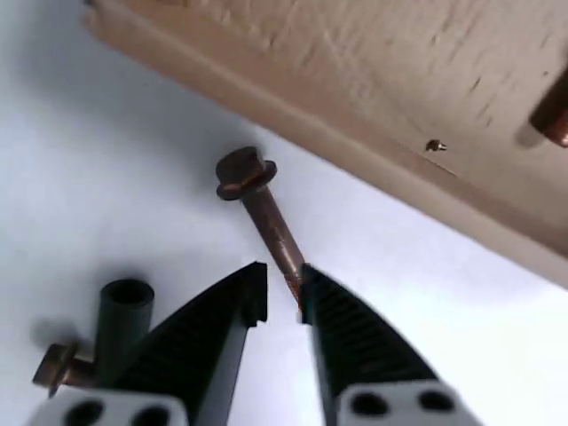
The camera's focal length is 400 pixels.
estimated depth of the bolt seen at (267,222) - 13.8 centimeters
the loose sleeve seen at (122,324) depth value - 14.0 centimeters
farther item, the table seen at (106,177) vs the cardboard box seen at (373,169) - The table
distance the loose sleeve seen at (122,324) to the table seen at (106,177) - 5.1 centimeters
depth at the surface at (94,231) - 14.4 centimeters
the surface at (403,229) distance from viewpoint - 15.7 centimeters
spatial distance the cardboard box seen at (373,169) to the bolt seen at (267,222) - 6.5 centimeters
